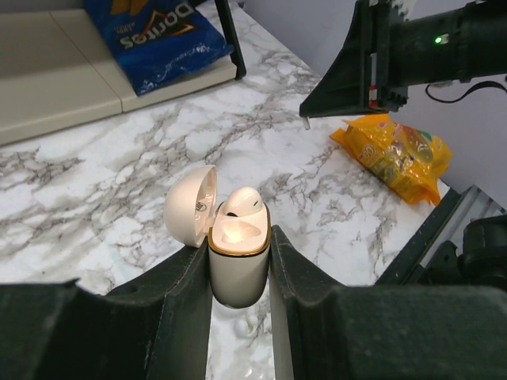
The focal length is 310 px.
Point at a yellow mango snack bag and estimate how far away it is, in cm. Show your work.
Location: (407, 157)
Endpoints: (378, 176), (417, 130)
Apparent size = √((417 − 378)² + (176 − 130)²) = 60 px
Physical size ≈ 10.8 cm
Distance = focal length × physical size / apparent size = 310 × 10.8 / 60 = 55.8 cm
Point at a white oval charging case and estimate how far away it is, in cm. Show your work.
Location: (238, 239)
Endpoints: (186, 174), (265, 285)
Apparent size = √((265 − 186)² + (285 − 174)²) = 136 px
Physical size ≈ 5.0 cm
Distance = focal length × physical size / apparent size = 310 × 5.0 / 136 = 11.4 cm
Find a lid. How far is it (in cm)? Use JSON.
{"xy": [188, 206], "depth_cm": 10.4}
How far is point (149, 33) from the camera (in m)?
0.518
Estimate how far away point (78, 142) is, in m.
0.425
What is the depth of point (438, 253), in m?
0.508
